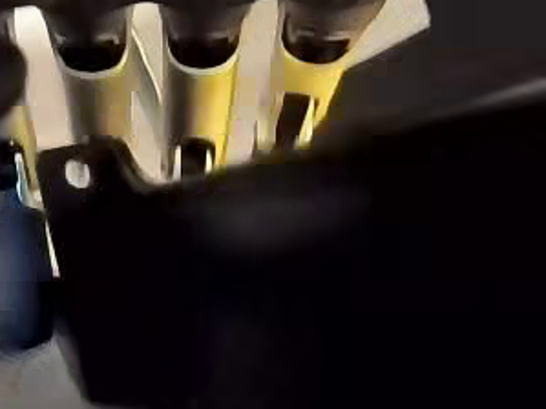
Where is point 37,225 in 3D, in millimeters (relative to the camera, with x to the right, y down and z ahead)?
(-50, 4, 118)

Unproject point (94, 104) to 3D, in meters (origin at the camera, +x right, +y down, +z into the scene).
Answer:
(-0.039, -0.022, 0.126)

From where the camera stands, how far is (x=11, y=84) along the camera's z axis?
2.44 inches

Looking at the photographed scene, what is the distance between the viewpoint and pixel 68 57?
4.63 inches

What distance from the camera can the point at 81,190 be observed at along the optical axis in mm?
128

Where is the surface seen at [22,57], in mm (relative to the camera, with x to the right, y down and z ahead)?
(-28, -17, 64)

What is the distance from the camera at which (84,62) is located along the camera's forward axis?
0.12 m

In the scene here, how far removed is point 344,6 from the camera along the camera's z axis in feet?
0.33

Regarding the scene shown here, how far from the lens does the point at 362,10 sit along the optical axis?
103mm

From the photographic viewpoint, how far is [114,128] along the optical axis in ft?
0.43

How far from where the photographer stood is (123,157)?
0.13 metres

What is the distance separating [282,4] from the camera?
0.11 m
